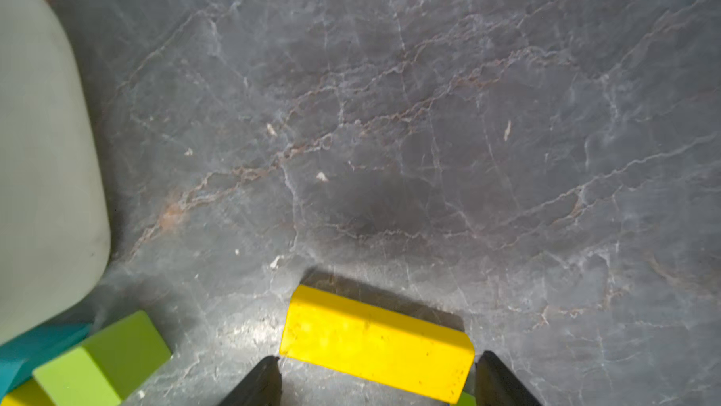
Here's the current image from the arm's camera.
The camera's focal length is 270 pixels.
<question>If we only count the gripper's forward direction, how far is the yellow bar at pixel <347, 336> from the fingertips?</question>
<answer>2.7 centimetres</answer>
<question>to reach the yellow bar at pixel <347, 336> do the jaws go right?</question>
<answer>nope</answer>
